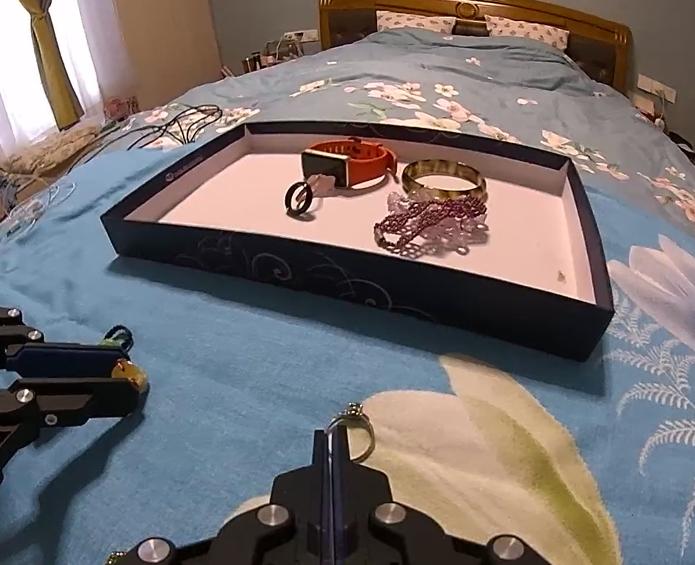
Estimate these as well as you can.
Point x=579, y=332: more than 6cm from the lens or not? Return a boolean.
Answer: true
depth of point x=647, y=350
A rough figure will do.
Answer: In camera coordinates, point x=647, y=350 has a depth of 15cm.
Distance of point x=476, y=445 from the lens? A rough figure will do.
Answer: The camera is separated from point x=476, y=445 by 12cm.
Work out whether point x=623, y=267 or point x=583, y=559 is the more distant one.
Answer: Between point x=623, y=267 and point x=583, y=559, the object deeper in the scene is point x=623, y=267.
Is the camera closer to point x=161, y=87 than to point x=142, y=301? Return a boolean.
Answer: false
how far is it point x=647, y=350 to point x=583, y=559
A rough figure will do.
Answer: Measured point to point, point x=647, y=350 and point x=583, y=559 are 12cm apart.
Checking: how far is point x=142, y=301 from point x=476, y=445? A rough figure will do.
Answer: The real-world distance between point x=142, y=301 and point x=476, y=445 is approximately 19cm.
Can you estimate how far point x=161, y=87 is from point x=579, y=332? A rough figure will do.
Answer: The segment joining point x=579, y=332 and point x=161, y=87 has a length of 286cm.
